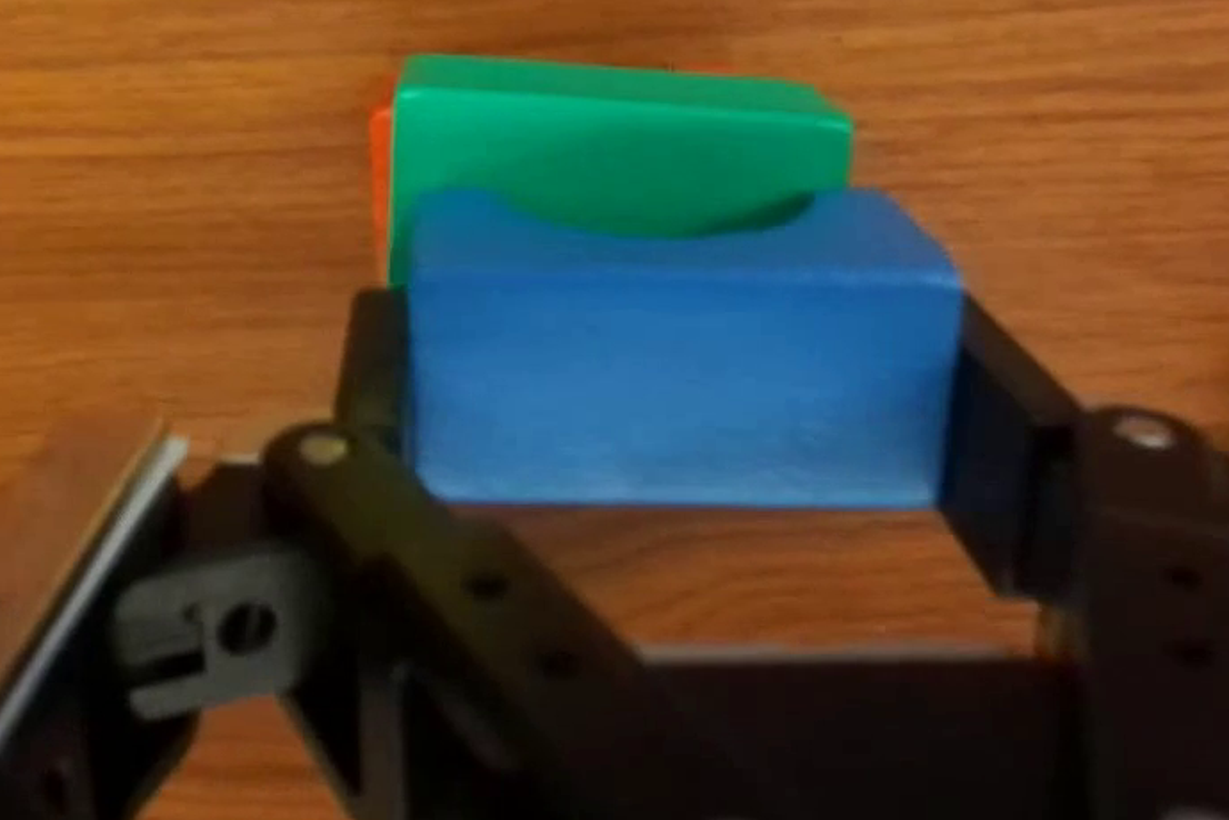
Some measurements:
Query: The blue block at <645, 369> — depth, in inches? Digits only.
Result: 5.8
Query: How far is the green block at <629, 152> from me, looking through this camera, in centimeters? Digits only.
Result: 17.0
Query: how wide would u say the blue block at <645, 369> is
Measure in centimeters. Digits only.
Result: 3.1
